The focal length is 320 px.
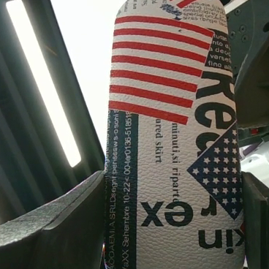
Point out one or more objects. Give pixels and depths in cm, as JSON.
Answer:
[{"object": "case", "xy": [174, 148], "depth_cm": 13.1}]

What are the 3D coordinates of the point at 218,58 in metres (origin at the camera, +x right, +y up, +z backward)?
(0.038, 0.035, -0.139)

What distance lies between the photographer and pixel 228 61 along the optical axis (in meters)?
0.140

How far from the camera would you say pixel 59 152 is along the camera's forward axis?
8.334 ft

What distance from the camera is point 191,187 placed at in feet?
0.413

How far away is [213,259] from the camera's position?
120 millimetres

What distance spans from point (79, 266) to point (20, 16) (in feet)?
7.265

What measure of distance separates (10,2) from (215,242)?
7.194ft

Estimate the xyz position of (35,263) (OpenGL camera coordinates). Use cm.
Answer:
(-2.3, -3.0, -7.8)

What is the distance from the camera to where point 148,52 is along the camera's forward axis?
14.2 centimetres

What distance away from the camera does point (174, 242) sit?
12.3cm

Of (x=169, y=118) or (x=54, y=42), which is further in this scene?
(x=54, y=42)

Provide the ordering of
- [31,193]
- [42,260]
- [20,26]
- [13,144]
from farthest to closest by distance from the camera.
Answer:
[31,193], [13,144], [20,26], [42,260]

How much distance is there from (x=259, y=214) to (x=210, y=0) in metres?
0.102

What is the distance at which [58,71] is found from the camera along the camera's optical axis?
240.5 centimetres

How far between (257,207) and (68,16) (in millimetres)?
833

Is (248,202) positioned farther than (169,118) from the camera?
No

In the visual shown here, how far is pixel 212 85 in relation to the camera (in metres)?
0.136
